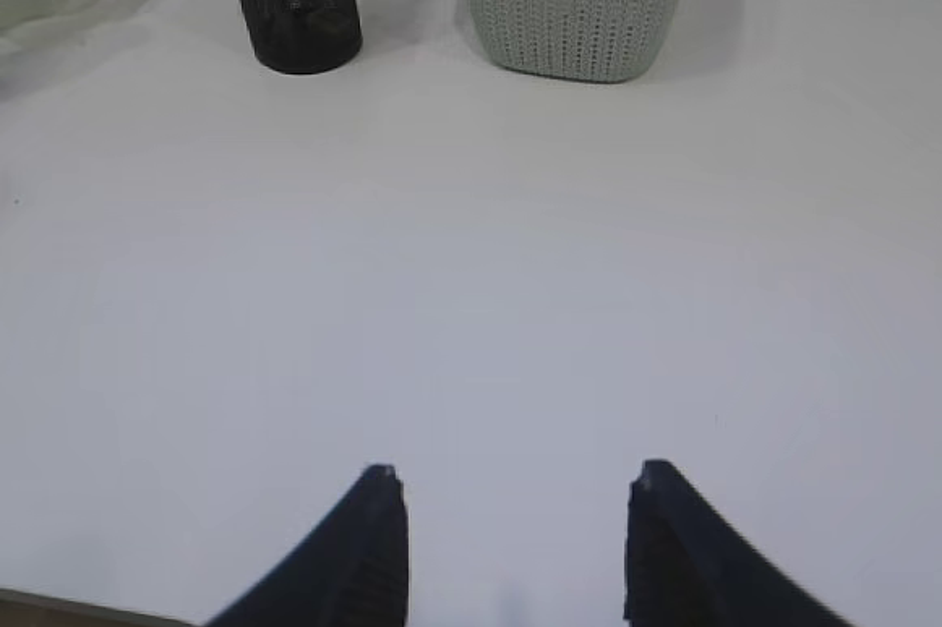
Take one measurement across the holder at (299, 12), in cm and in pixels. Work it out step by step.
Physical span ≈ 7.8 cm
Edge pixels: (245, 22), (355, 4)
Span in pixels = sqrt((355 - 245)^2 + (22 - 4)^2) = 111 px
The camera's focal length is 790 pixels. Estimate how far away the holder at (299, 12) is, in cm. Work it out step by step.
Depth = focal length * physical span / span in pixels = 790 * 7.8 / 111 = 55.5 cm
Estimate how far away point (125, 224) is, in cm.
47.4
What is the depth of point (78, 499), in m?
0.363
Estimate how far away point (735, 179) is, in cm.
50.1
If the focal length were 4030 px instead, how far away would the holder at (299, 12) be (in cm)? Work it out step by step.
Depth = focal length * physical span / span in pixels = 4030 * 7.8 / 111 = 283.2 cm
